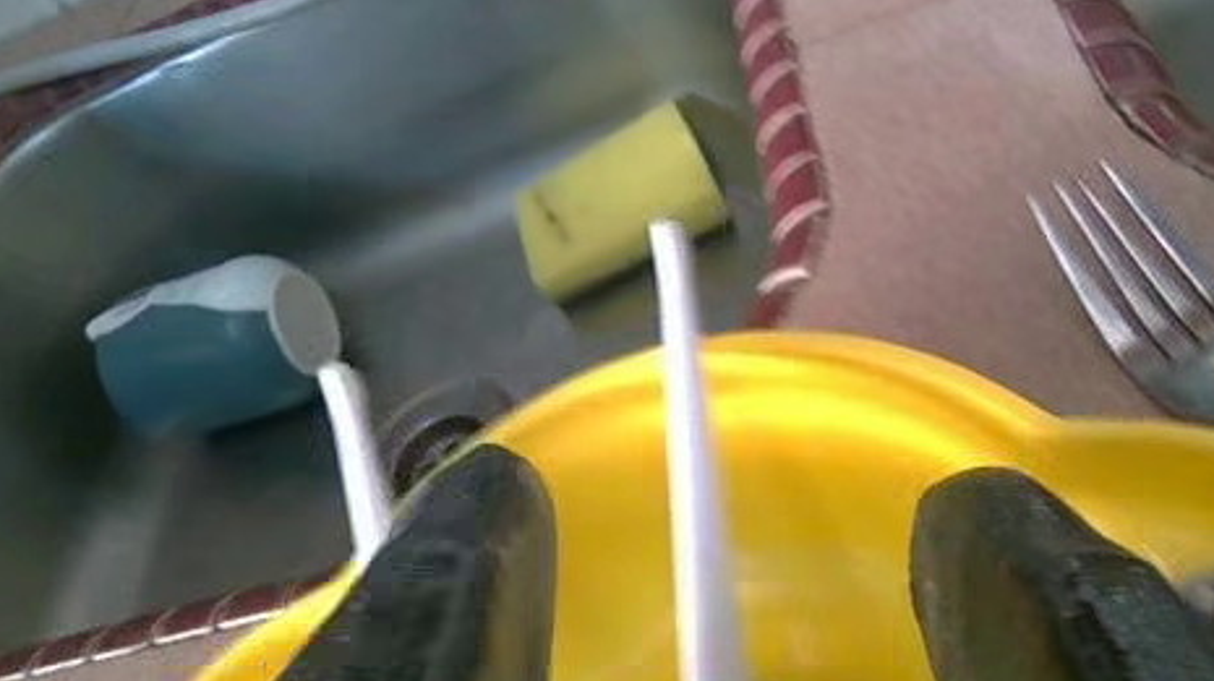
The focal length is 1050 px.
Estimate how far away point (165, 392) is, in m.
0.503
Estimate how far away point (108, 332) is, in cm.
49.9
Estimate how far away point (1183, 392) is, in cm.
17.8
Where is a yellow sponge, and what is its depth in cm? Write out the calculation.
Pixel: (586, 215)
Edge pixels: (522, 245), (703, 158)
Apparent size = sqrt((703 - 522)^2 + (245 - 158)^2) = 201 px
Physical size: about 9.4 cm
Distance = focal length * physical size / apparent size = 1050 * 9.4 / 201 = 49.1 cm
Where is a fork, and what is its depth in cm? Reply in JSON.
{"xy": [1197, 345], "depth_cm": 18.0}
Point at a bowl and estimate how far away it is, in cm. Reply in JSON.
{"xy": [841, 429], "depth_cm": 14.1}
